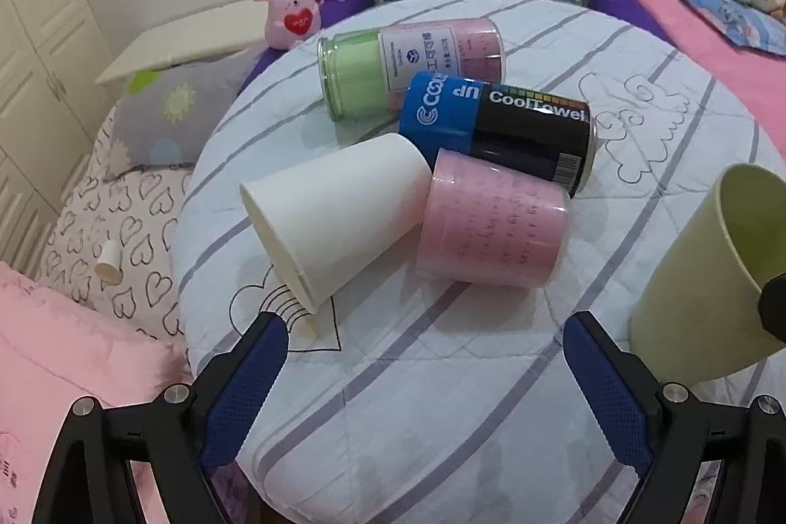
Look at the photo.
To keep the white paper cup @ <335, 214> from colliding with the green cup @ <728, 287>, which sideways direction in the image should it not be moved, left or right? -> right
Suppose the lens is sharp at the distance of the white paper cup @ <335, 214>. Is the green cup @ <728, 287> blurry from being in front of the focus or behind the focus? -> in front of the focus
If you trim the photo inward from its left edge, which gets cut off first, the pink cup @ <492, 220> or the green cup @ <728, 287>? -> the pink cup
A mislabeled point sits on the pink cup @ <492, 220> although it was supposed to mark the white paper cup @ <335, 214>. Is the mistake an offset to the right or left? -> right
With two side-by-side cameras at this spot, which would have the bigger pixel offset between views: the green cup @ <728, 287> or the pink cup @ <492, 220>? -> the green cup
